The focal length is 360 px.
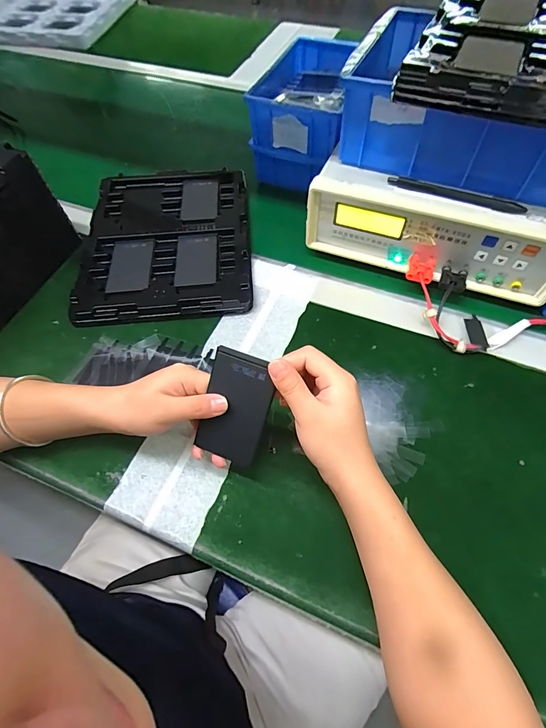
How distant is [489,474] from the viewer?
33.4 cm

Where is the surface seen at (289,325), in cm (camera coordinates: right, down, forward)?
(1.9, -4.6, 43.1)

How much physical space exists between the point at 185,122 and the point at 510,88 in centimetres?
58.8

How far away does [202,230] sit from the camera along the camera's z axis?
496 millimetres

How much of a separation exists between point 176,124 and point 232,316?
0.493 meters

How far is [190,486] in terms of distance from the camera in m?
0.338

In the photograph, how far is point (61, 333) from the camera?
42.9cm

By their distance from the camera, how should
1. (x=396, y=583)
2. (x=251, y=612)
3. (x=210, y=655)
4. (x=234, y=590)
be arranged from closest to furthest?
1. (x=396, y=583)
2. (x=210, y=655)
3. (x=251, y=612)
4. (x=234, y=590)

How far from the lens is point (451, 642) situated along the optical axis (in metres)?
0.227

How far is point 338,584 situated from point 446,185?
1.347ft

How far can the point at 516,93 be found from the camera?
282mm

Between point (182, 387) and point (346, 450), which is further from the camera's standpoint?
point (182, 387)

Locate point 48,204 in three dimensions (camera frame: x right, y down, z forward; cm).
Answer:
(-27.5, -19.5, 44.1)

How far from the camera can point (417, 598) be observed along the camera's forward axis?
0.779ft

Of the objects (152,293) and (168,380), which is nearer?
(168,380)

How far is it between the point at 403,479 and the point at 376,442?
0.133 feet

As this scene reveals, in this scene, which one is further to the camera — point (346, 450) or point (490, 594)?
point (490, 594)

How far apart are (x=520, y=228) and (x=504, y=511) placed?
10.77 inches

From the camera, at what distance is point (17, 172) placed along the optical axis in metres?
0.384

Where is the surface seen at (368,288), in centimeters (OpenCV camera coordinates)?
(12.3, -9.7, 46.1)

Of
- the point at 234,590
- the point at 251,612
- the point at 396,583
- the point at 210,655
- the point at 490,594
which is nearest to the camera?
the point at 396,583

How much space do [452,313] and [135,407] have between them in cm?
36.7

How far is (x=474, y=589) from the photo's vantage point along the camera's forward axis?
289 millimetres
